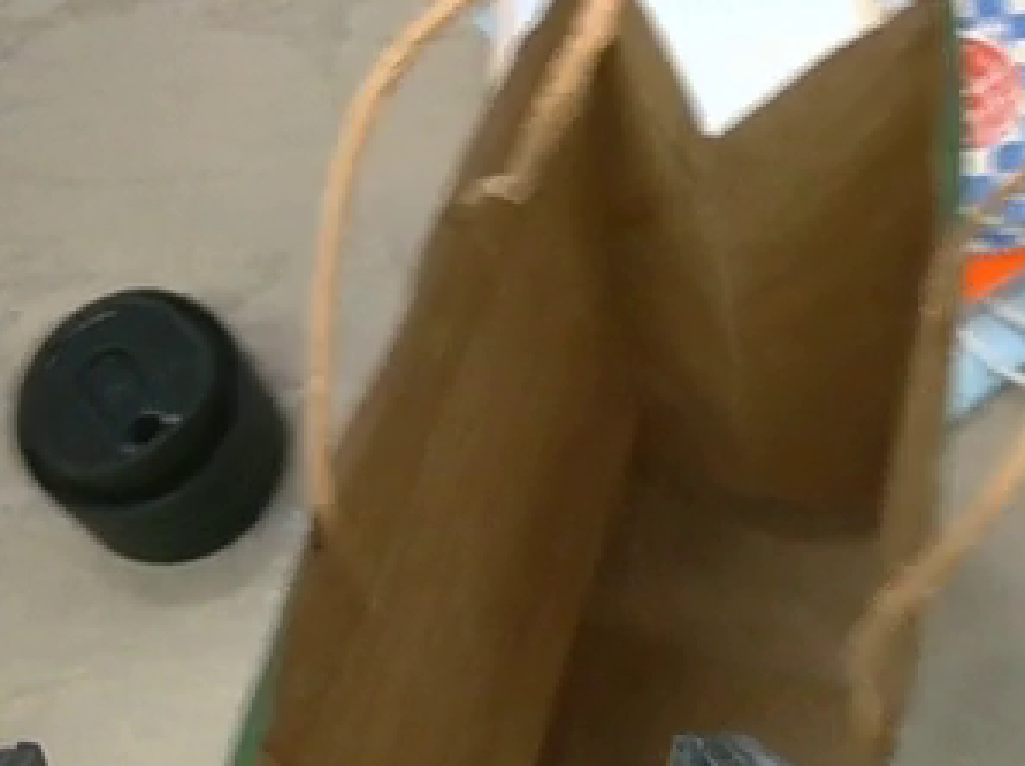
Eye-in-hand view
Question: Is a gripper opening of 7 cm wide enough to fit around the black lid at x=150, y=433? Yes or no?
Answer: no

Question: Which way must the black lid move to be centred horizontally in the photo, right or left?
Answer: right

